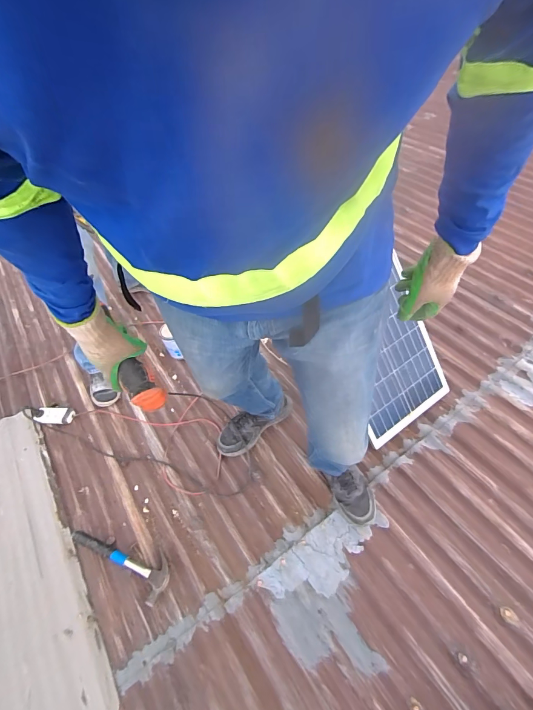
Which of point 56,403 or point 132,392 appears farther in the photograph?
point 56,403

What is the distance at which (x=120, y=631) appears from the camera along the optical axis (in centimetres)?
96.5

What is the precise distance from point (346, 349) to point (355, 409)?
13.9 cm

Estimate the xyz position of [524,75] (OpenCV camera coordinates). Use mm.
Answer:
(197, -214, 272)

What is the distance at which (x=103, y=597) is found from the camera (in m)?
1.020

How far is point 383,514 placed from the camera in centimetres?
104.1

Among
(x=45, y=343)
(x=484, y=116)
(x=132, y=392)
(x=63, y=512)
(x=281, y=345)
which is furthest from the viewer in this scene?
(x=45, y=343)

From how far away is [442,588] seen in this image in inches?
36.56

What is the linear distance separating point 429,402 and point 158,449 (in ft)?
3.212

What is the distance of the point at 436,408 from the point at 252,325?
1007 millimetres

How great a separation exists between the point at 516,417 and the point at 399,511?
21.46 inches

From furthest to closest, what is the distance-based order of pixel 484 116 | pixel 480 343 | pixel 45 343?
pixel 45 343 → pixel 480 343 → pixel 484 116

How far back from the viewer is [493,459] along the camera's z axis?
44.07 inches

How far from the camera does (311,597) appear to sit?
95.7cm

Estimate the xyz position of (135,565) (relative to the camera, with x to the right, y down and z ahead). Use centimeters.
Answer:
(-37.9, 60.8, 102.9)

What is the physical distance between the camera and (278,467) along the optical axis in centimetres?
119.9

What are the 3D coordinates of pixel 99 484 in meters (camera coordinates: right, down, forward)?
(-0.568, 0.439, 1.209)

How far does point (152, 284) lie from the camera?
332mm

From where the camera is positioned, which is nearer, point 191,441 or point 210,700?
point 210,700

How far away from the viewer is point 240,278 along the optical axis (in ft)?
0.982

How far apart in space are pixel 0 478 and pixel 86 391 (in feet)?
1.354

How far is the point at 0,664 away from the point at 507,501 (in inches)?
57.42

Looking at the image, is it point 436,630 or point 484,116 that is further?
point 436,630
